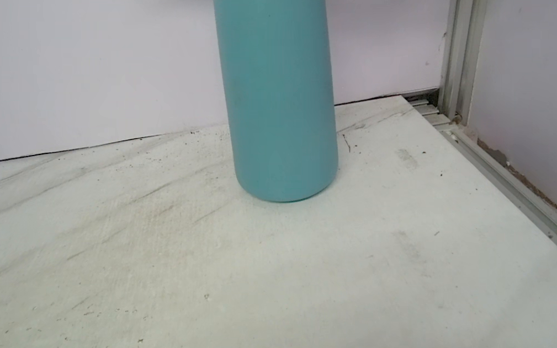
The blue vase @ <270, 45> is less than 590 mm from camera, true? Write 1 for yes and 0 for no. -> 1
distance the point at <256, 139> and the blue vase @ <270, 45>
(in millimetres) Roughly is fine. Reply in plain English. -> Looks like 72 mm.
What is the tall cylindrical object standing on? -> A white marbled surface
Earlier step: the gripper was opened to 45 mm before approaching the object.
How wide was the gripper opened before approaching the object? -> 45 mm
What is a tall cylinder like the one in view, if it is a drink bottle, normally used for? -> A drink bottle is normally used for holding and carrying drinks.
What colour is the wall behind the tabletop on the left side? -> White
